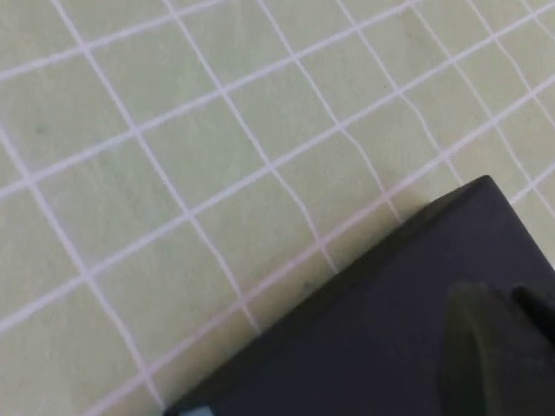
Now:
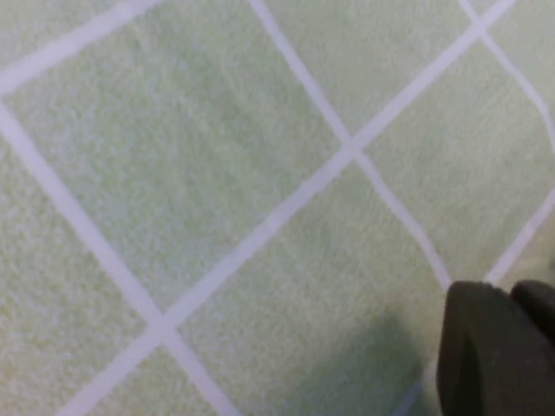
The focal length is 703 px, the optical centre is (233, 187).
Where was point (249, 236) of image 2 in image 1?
[131, 244]
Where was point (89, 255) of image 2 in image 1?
[61, 241]
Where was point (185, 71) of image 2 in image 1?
[110, 177]
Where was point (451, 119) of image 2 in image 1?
[246, 207]
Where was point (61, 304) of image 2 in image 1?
[48, 257]
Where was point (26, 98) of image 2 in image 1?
[44, 183]
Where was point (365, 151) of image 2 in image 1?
[195, 216]
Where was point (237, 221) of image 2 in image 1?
[127, 237]
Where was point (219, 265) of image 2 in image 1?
[116, 253]
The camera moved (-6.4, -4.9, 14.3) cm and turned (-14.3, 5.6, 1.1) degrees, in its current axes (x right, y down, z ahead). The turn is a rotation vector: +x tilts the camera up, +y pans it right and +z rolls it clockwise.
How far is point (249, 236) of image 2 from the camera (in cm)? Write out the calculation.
Same point in image 1: (131, 244)
Lens distortion: small
Corrected for the turn = (131, 244) rotated by (14.3, -5.6, -1.1) degrees = (57, 69)
Disparity in x = 57 - 249 = -192 px
Pixels from centre = 57 - 233 = -176 px
Depth = (focal length * move right - pixels from centre * move ahead) / disparity = (703 * (-6.4) - (-176) * 14.3) / (-192) = (-4499.2 - (-2516.8)) / (-192) = -1982.4 / (-192) = 10.3 cm
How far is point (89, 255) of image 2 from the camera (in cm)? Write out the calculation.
Same point in image 1: (61, 241)
Lens distortion: small
Corrected for the turn = (61, 241) rotated by (14.3, -5.6, -1.1) degrees = (-17, 67)
Disparity in y = 67 - 255 = -188 px
Pixels from centre = 67 - 187 = -120 px
Depth = (focal length * move down - pixels from centre * move ahead) / disparity = (703 * (-4.9) - (-120) * 14.3) / (-188) = (-3444.7 - (-1716)) / (-188) = -1728.7 / (-188) = 9.2 cm
